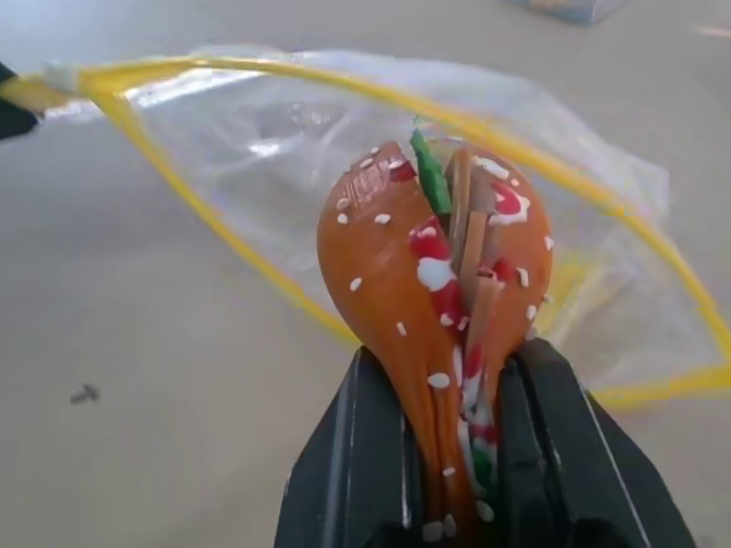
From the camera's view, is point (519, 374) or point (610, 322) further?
point (610, 322)

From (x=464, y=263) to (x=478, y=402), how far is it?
0.059 feet

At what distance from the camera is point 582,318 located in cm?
20.0

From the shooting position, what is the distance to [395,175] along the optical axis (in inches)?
3.34

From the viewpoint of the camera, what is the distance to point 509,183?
0.277ft

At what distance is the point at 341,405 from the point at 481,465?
1.8cm

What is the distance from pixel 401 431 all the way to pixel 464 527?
0.01 metres

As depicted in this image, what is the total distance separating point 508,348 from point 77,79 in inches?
5.29

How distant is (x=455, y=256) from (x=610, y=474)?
0.104 feet

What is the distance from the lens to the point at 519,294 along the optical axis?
0.07m

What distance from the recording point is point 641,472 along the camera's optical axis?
0.195 ft

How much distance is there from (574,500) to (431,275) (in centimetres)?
3.0

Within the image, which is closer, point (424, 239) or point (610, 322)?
point (424, 239)

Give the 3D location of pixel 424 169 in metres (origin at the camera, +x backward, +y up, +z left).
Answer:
(-0.086, 0.016, -0.009)

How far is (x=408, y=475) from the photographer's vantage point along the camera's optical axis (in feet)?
0.19

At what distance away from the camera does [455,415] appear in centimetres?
6.5

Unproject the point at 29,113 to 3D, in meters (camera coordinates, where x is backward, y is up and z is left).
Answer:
(-0.162, 0.045, 0.095)

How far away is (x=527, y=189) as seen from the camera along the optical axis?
8.6cm

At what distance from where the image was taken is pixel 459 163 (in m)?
0.09

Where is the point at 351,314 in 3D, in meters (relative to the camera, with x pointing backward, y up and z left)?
(-0.077, -0.006, 0.002)
